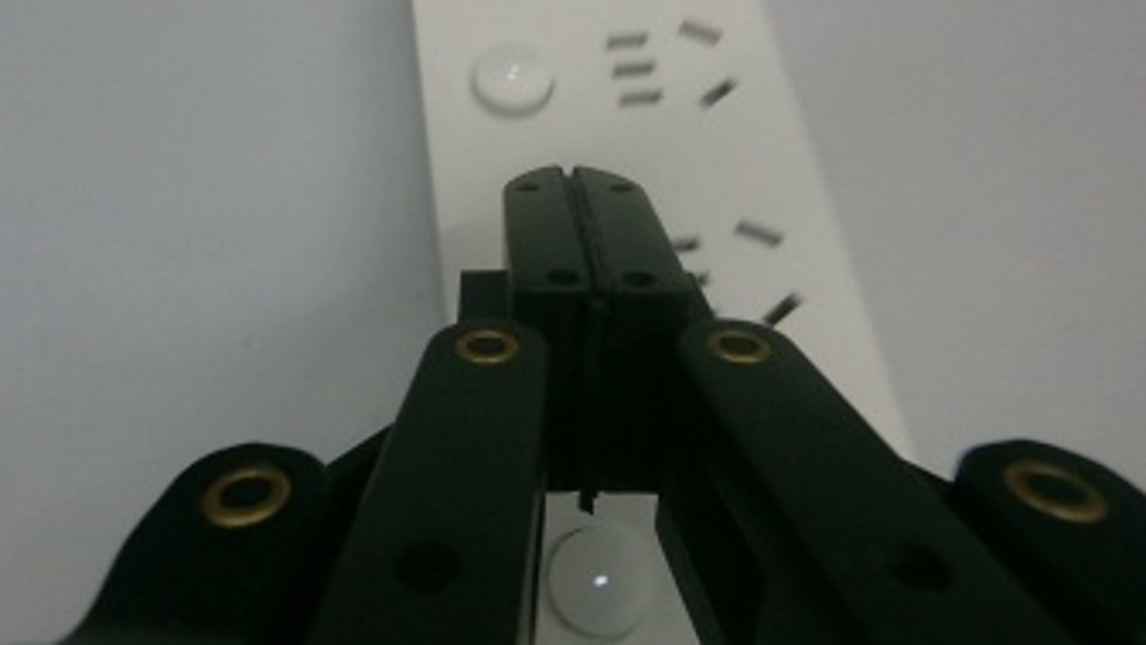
Do you know how wide the round button at [513, 76] is?
14 mm
Give me the range from the camera to the power strip at [601, 56].
(A) 139 mm (B) 258 mm
(A)
